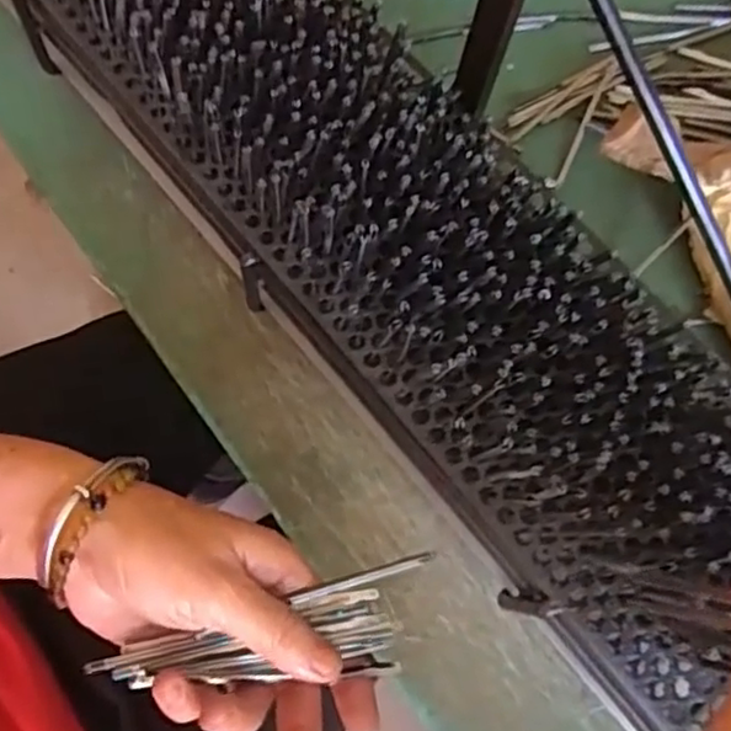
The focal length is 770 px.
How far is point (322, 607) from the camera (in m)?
0.308
